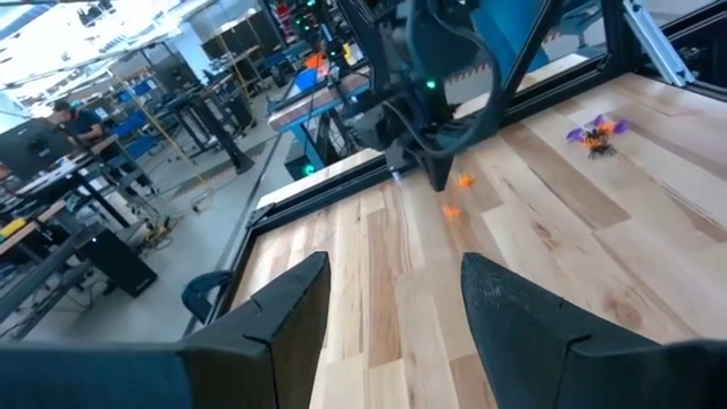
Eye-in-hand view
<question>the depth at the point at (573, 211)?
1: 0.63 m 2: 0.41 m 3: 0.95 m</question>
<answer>2: 0.41 m</answer>
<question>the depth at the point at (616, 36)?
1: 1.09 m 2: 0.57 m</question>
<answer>2: 0.57 m</answer>
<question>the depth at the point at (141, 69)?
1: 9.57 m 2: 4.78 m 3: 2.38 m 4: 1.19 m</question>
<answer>2: 4.78 m</answer>
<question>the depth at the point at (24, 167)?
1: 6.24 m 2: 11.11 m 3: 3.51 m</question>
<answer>3: 3.51 m</answer>
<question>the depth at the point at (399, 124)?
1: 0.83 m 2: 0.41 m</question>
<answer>2: 0.41 m</answer>
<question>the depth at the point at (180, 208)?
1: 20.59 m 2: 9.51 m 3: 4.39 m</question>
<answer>3: 4.39 m</answer>
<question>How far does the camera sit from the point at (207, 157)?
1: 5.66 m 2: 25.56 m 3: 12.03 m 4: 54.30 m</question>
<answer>1: 5.66 m</answer>
